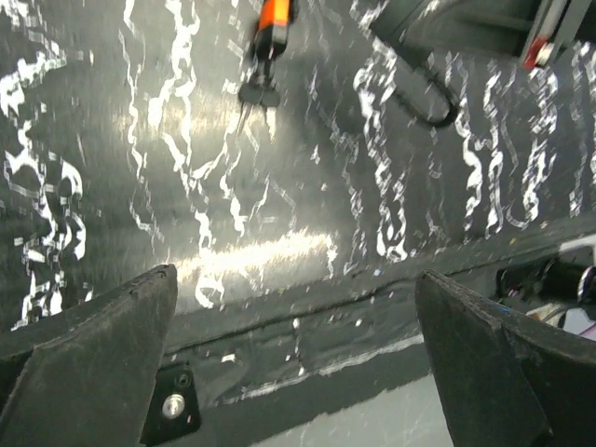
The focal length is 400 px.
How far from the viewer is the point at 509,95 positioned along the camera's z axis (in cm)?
52.5

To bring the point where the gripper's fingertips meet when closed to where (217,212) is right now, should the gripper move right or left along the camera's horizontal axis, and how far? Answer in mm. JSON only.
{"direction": "left", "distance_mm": 75}

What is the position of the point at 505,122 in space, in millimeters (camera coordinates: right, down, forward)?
(272, -133, 525)

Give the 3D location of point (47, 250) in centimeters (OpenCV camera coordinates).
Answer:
(-20.6, 2.3, 33.1)

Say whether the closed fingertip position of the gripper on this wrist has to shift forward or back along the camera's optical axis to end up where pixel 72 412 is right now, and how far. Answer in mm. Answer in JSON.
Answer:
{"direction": "back", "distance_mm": 67}

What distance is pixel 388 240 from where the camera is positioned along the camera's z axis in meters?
0.464

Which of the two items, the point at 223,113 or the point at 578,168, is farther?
the point at 578,168

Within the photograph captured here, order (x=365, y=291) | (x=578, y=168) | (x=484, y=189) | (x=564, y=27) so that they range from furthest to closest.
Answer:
(x=578, y=168), (x=484, y=189), (x=365, y=291), (x=564, y=27)

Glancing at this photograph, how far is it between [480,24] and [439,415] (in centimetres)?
45.7

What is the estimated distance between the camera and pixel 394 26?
290mm

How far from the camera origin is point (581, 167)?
59.5cm

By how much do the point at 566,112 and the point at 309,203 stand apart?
1.401 ft

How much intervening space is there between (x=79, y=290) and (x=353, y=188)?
282mm

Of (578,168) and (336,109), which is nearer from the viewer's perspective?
(336,109)

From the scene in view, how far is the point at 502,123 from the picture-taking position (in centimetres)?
52.3

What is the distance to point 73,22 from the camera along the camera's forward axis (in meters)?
0.327

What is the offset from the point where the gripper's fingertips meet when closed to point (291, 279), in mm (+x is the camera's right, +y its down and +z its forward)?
(-5, 40, 270)

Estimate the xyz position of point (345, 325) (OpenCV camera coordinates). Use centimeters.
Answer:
(5.3, 11.5, 45.3)

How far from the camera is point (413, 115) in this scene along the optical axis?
1.528 feet

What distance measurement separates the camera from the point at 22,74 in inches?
12.43

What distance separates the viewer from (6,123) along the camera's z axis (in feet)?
1.029

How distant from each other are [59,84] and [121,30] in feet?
0.227

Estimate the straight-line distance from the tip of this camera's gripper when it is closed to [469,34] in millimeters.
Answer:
225

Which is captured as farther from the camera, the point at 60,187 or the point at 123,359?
the point at 60,187

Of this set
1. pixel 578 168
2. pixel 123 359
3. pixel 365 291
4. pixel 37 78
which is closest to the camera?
pixel 123 359

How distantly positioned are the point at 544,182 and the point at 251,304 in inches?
17.60

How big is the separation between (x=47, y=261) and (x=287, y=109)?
25.5 centimetres
